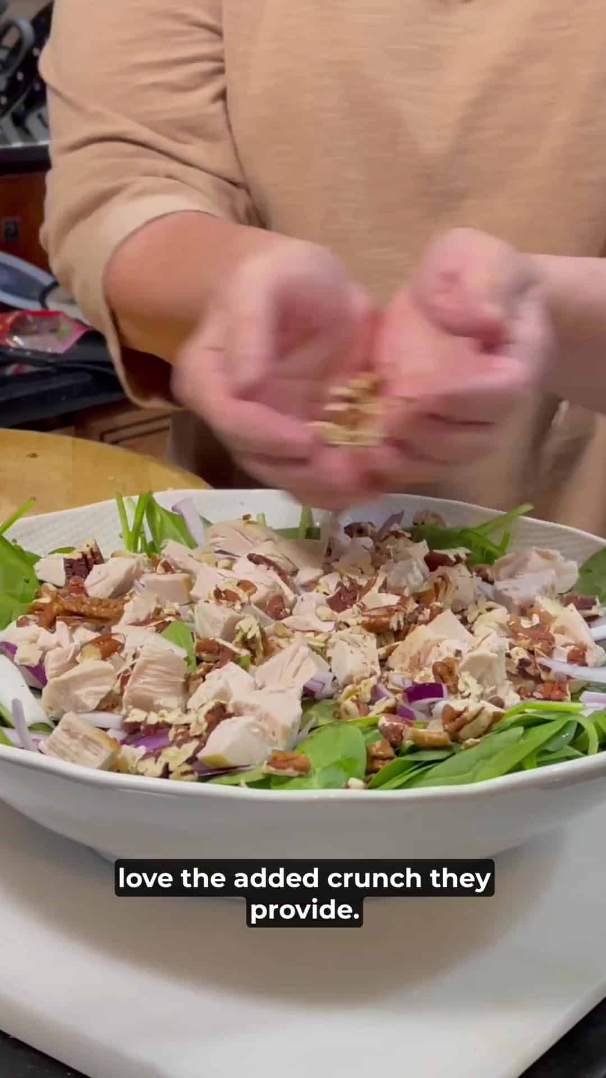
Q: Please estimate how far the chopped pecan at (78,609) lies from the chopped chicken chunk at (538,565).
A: 17.1 cm
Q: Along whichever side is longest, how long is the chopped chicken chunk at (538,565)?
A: 3.1 cm
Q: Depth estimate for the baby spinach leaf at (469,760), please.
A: 51.9 cm
